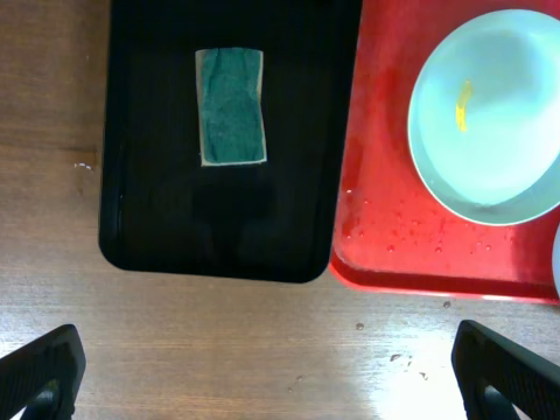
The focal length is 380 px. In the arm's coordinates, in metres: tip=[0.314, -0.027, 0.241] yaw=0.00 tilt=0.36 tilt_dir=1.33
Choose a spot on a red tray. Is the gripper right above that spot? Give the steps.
Red tray: at (386, 233)
Where the gripper would land: (245, 218)
Gap right in the image: about 0.133 m
Gap up in the image: about -0.016 m
Image right, in the arm's axes = (cos(yaw), sin(yaw)) = (cos(0.00), sin(0.00)) = (1.000, 0.000)
Image up, in the arm's axes = (-sin(yaw), cos(yaw)) = (0.000, 1.000)
Move = gap right * image right + gap up * image up = 0.133 * (1.000, 0.000) + (-0.016) * (0.000, 1.000) = (0.133, -0.016) m
Goal = tip + move = (0.314, -0.027) + (0.133, -0.016) = (0.447, -0.043) m
Distance to move = sqrt(0.133^2 + (-0.016)^2) = 0.134 m
Lined up (within 0.02 m)? 0.134 >= 0.02, so no
